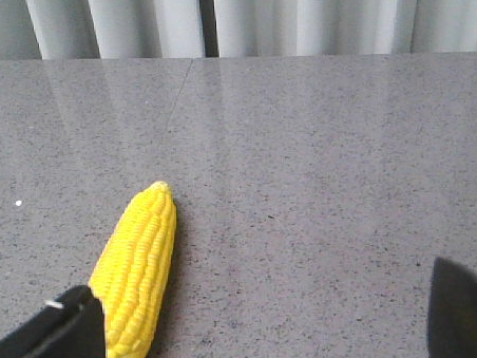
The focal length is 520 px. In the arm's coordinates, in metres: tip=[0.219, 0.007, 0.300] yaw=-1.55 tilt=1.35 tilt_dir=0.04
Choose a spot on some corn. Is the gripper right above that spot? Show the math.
Corn: pixel (138, 271)
Spot straight below the gripper: below the picture
Error right in the picture ≈ -0.094 m
Error up in the picture ≈ 0.167 m
Picture right, in the arm's axes = (cos(yaw), sin(yaw)) = (cos(-1.55), sin(-1.55)) = (0.021, -1.000)
Picture up, in the arm's axes = (-sin(yaw), cos(yaw)) = (1.000, 0.021)
Move = error right * picture right + error up * picture up = -0.094 * (0.021, -1.000) + 0.167 * (1.000, 0.021) = (0.165, 0.098) m
Target = tip + move = (0.219, 0.007) + (0.165, 0.098) = (0.384, 0.105) m
Length of the move = sqrt(0.165^2 + 0.098^2) = 0.192 m
Lined up (within 0.02 m)? 0.192 >= 0.02, so no
